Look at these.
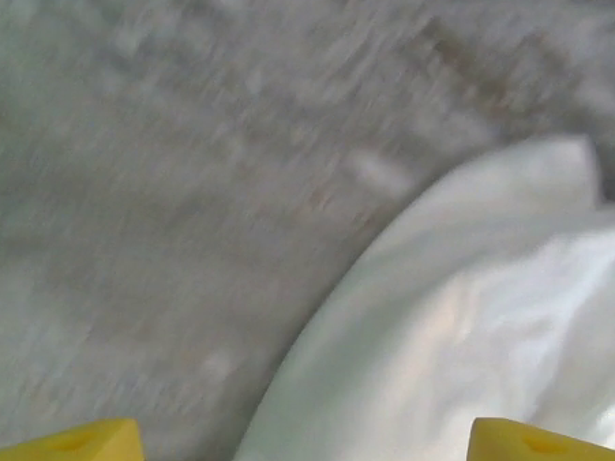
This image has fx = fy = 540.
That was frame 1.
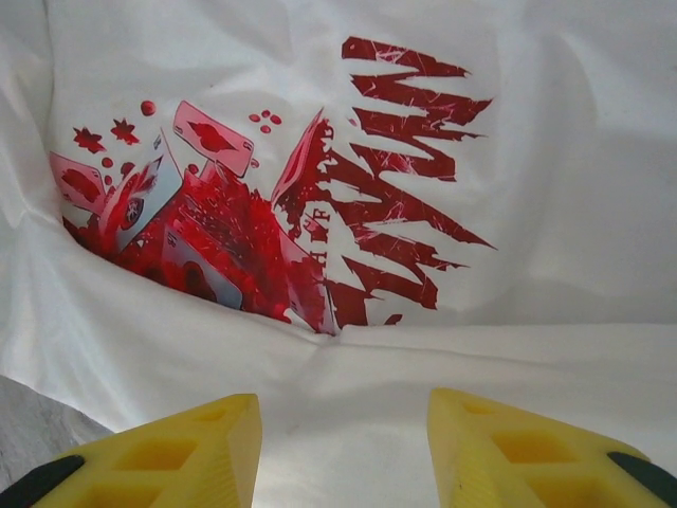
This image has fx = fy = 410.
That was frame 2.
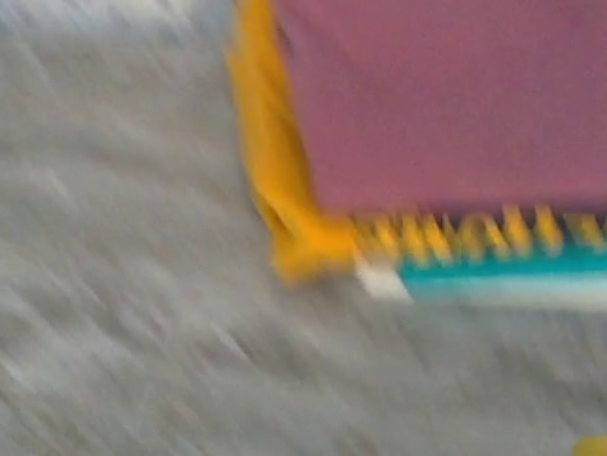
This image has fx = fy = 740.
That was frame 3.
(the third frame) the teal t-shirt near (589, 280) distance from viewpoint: 14 inches.
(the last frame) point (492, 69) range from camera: 14 inches.
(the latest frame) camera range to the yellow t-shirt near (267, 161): 14 inches.
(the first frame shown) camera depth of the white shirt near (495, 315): 8 inches.
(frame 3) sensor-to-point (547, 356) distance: 13 inches.
